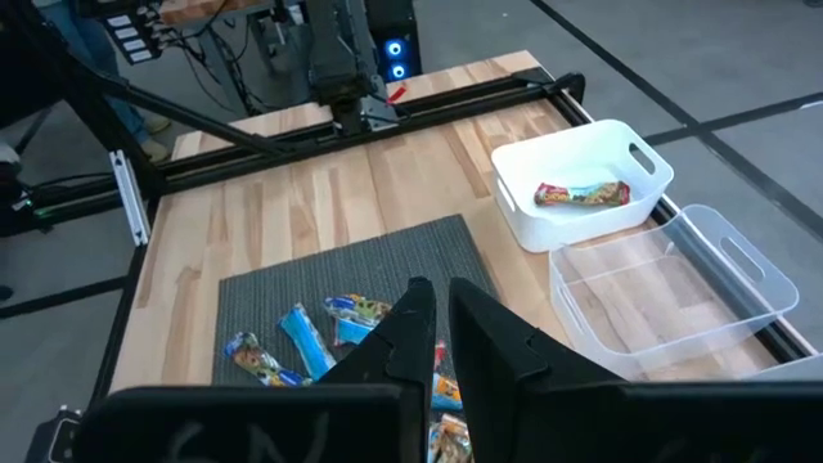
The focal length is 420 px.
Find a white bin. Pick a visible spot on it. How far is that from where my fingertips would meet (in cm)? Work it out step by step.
Where the fingertips would meet: pixel (449, 299), depth ≈ 10.9 cm
White bin: pixel (581, 156), depth ≈ 60.0 cm
Ahead = object depth - fingertip depth = 60.0 - 10.9 = 49.1 cm
Right of the fingertips ≈ 23.9 cm
Down from the fingertips ≈ -12.2 cm
Straight-line distance = sqrt(ahead^2 + right^2 + down^2) = sqrt(49.1^2 + 23.9^2 + (-12.2)^2) = 56.0 cm
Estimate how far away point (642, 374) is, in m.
0.427
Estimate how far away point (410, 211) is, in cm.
62.8
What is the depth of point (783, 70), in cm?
212.8
